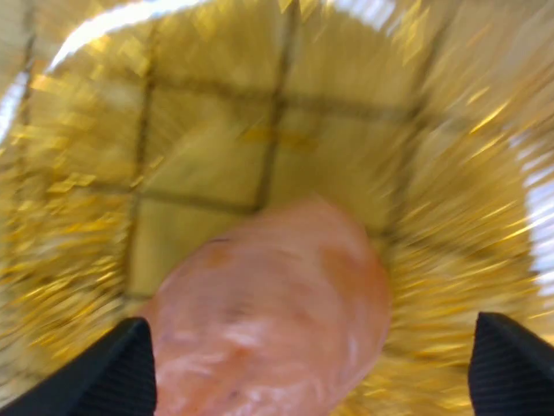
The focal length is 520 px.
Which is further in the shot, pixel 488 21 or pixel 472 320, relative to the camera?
pixel 472 320

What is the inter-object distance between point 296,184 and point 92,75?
0.267 feet

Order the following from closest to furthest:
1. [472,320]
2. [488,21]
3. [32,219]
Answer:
1. [488,21]
2. [472,320]
3. [32,219]

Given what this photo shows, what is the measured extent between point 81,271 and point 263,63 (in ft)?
0.341

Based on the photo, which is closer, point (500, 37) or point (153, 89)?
point (500, 37)

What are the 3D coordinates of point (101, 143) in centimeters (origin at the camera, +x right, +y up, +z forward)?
(-6.4, 2.3, 19.3)

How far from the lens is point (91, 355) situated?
3.80 inches

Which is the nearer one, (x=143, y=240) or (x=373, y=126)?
(x=373, y=126)

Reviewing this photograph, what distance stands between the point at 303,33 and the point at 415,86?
0.040m

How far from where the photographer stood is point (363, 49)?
168 millimetres

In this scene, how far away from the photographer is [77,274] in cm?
20.3

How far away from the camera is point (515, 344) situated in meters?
0.095

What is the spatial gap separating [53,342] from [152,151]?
0.282 ft

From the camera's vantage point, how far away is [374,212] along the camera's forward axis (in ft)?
0.587

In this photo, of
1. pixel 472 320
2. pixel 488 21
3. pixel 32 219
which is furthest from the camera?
pixel 32 219

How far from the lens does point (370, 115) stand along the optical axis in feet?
0.567

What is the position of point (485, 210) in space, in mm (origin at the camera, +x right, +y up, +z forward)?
(69, -1, 171)

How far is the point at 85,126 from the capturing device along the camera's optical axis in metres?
0.192

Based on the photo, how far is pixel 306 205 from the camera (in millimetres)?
182

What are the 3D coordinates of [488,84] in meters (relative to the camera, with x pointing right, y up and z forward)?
(0.065, 0.038, 0.161)

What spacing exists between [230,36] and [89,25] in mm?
48

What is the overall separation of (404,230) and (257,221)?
51mm

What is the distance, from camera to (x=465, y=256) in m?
0.175
